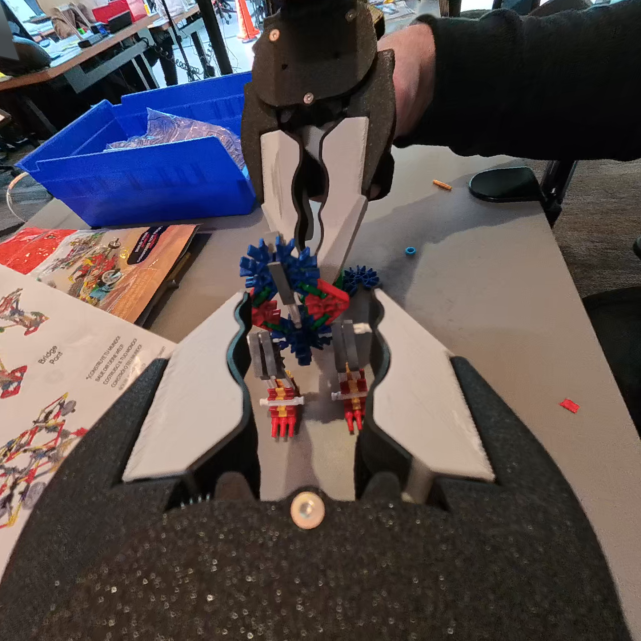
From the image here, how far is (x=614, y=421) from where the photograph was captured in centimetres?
19.0

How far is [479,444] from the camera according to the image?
2.63 inches

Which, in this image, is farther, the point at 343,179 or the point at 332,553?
the point at 343,179

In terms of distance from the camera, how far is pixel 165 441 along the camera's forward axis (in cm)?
6.6

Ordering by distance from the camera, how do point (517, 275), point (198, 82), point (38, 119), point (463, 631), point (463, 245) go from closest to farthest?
point (463, 631) → point (517, 275) → point (463, 245) → point (198, 82) → point (38, 119)

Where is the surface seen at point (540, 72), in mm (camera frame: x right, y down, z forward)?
(167, -188, 227)

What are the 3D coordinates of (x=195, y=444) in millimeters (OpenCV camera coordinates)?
(-28, 28, 65)

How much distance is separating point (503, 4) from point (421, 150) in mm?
1566

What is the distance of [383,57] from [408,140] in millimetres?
109

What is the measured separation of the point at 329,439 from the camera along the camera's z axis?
209mm

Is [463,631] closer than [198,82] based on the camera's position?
Yes

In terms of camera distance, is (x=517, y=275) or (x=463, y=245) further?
(x=463, y=245)

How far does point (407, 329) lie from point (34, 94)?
2.582 metres

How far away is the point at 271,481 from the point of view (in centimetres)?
19.8

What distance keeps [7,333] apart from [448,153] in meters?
0.480

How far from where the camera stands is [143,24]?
6.367 ft

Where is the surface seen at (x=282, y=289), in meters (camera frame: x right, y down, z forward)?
(-0.019, -0.015, 0.144)

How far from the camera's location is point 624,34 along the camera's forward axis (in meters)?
0.219

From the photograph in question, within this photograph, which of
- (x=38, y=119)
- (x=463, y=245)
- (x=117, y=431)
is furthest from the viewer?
(x=38, y=119)

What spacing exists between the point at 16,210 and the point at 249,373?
10.451 ft

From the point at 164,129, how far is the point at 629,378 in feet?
2.116

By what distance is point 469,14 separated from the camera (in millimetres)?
1408

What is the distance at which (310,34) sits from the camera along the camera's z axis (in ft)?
0.529
